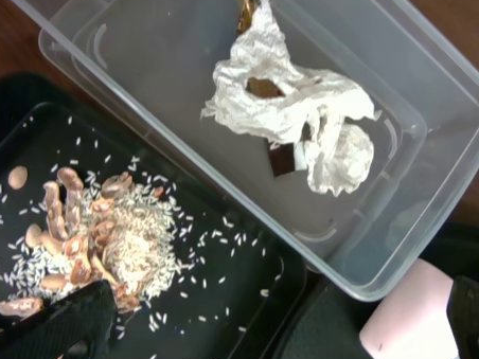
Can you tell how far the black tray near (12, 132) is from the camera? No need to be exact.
about 27 cm
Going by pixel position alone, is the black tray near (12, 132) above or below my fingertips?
above
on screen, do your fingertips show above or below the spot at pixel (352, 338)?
above
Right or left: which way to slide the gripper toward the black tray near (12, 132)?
left
